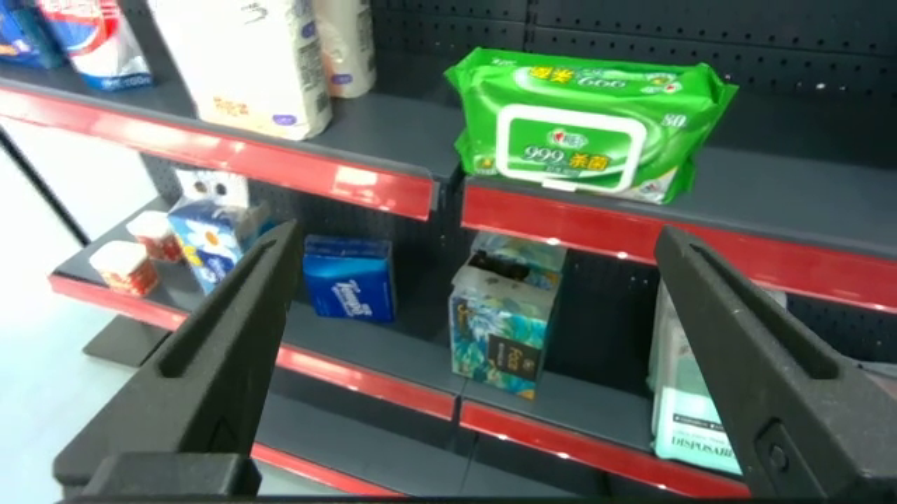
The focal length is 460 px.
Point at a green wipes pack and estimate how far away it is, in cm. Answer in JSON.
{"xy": [589, 123], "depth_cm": 35.5}
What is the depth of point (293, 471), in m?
1.034
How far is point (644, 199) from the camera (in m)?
0.399
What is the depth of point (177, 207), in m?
0.769
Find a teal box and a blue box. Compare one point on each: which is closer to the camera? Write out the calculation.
Teal box: pixel (505, 315), depth: about 58.9 cm
Blue box: pixel (348, 276), depth: about 73.9 cm
Comparison: 58.9 < 73.9
Answer: teal box
